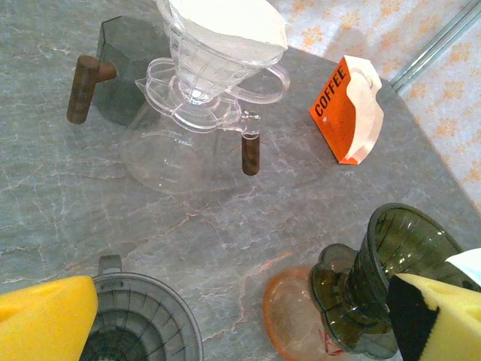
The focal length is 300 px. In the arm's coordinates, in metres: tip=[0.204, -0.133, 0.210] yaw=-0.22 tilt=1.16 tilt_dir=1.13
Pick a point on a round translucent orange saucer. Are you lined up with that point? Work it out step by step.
Round translucent orange saucer: pixel (289, 316)
Spot straight below the gripper: (141, 355)
Offset right in the picture: about 0.154 m
Offset up in the picture: about 0.050 m
Picture right, in the arm's axes = (cos(yaw), sin(yaw)) = (cos(-0.22), sin(-0.22)) = (0.976, -0.218)
Picture up, in the arm's axes = (-sin(yaw), cos(yaw)) = (0.218, 0.976)
Move = offset right * picture right + offset up * picture up = 0.154 * (0.976, -0.218) + 0.050 * (0.218, 0.976) = (0.161, 0.015) m
New position = tip + move = (0.204, -0.133) + (0.161, 0.015) = (0.365, -0.118) m
Length of the move = sqrt(0.161^2 + 0.015^2) = 0.162 m
Lined up (within 0.02 m)? 0.162 >= 0.02, so no
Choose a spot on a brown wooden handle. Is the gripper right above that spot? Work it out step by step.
Brown wooden handle: pixel (251, 155)
Spot straight below the gripper: (141, 355)
Offset right in the picture: about 0.080 m
Offset up in the picture: about 0.204 m
Picture right, in the arm's axes = (cos(yaw), sin(yaw)) = (cos(-0.22), sin(-0.22)) = (0.976, -0.218)
Picture up, in the arm's axes = (-sin(yaw), cos(yaw)) = (0.218, 0.976)
Move = offset right * picture right + offset up * picture up = 0.080 * (0.976, -0.218) + 0.204 * (0.218, 0.976) = (0.123, 0.182) m
New position = tip + move = (0.204, -0.133) + (0.123, 0.182) = (0.327, 0.049) m
Length of the move = sqrt(0.123^2 + 0.182^2) = 0.220 m
Lined up (within 0.02 m)? 0.220 >= 0.02, so no
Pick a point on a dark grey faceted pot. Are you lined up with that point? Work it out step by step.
Dark grey faceted pot: pixel (131, 53)
Spot straight below the gripper: (141, 355)
Offset right in the picture: about -0.074 m
Offset up in the picture: about 0.266 m
Picture right, in the arm's axes = (cos(yaw), sin(yaw)) = (cos(-0.22), sin(-0.22)) = (0.976, -0.218)
Picture up, in the arm's axes = (-sin(yaw), cos(yaw)) = (0.218, 0.976)
Move = offset right * picture right + offset up * picture up = -0.074 * (0.976, -0.218) + 0.266 * (0.218, 0.976) = (-0.014, 0.276) m
New position = tip + move = (0.204, -0.133) + (-0.014, 0.276) = (0.190, 0.143) m
Length of the move = sqrt((-0.014)^2 + 0.276^2) = 0.276 m
Lined up (within 0.02 m)? 0.276 >= 0.02, so no
